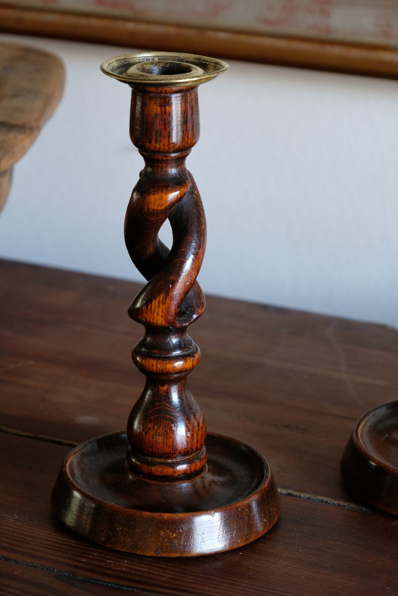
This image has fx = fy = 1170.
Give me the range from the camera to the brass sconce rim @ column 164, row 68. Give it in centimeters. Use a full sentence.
The distance between the lens and the brass sconce rim @ column 164, row 68 is 51.1 centimeters.
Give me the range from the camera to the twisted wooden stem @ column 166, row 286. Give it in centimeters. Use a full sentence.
The distance between the lens and the twisted wooden stem @ column 166, row 286 is 51.5 centimeters.
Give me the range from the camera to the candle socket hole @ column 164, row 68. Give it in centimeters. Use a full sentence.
The distance between the lens and the candle socket hole @ column 164, row 68 is 51.1 centimeters.
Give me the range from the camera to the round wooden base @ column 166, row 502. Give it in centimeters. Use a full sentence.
The distance between the lens and the round wooden base @ column 166, row 502 is 52.2 centimeters.
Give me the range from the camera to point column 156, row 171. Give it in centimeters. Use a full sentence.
The distance between the lens and point column 156, row 171 is 51.0 centimeters.
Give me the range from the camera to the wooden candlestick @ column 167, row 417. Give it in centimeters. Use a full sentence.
The distance between the lens and the wooden candlestick @ column 167, row 417 is 53.0 centimeters.
